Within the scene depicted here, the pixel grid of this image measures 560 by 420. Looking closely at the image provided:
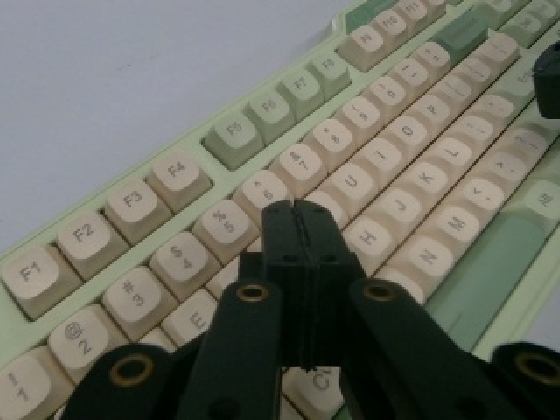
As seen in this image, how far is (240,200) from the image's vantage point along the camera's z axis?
13.5cm

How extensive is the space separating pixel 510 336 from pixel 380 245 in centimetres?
5.1

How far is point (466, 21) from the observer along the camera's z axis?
0.20 metres

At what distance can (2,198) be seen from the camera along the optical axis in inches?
6.55

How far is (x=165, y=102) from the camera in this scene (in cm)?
20.5

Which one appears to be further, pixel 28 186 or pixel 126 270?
pixel 28 186

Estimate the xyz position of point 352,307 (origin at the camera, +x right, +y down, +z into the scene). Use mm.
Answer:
(13, 17, 68)

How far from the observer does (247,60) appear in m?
0.23

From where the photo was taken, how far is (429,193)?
148mm

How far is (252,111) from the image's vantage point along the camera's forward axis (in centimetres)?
15.2

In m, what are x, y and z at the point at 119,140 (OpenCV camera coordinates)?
(-0.082, -0.035, 0.189)

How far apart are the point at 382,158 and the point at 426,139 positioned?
0.080 ft

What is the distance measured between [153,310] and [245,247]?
37mm

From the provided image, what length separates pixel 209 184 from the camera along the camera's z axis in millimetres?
143

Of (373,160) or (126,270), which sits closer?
(126,270)

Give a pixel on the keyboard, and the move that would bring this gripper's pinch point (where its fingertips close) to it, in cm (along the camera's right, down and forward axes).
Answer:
(406, 175), offset (4.8, -2.1, 3.9)

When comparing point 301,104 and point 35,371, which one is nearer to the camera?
point 35,371

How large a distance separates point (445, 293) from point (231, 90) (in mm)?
151
